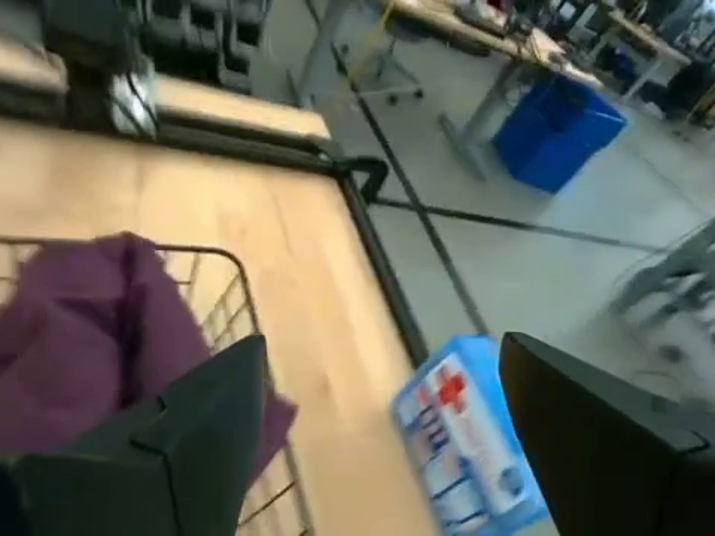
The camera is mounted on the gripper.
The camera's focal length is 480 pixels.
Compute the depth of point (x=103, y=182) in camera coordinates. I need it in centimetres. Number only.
55.0

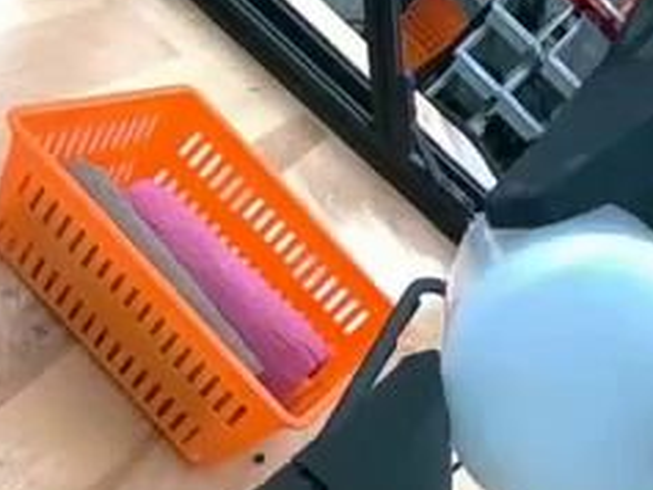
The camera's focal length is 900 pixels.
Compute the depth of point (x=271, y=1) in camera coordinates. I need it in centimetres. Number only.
65.4

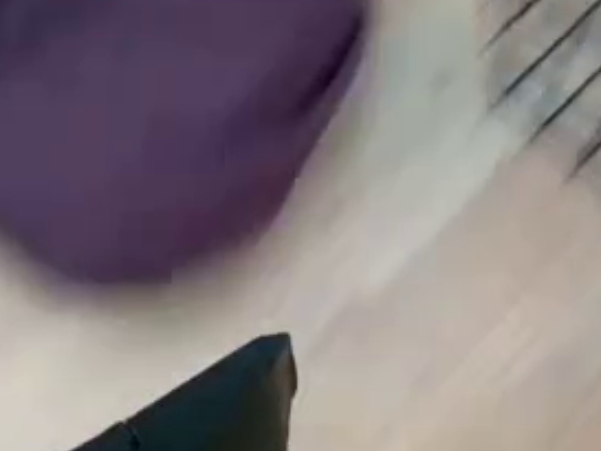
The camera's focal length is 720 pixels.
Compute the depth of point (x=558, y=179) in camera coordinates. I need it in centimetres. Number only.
33.2

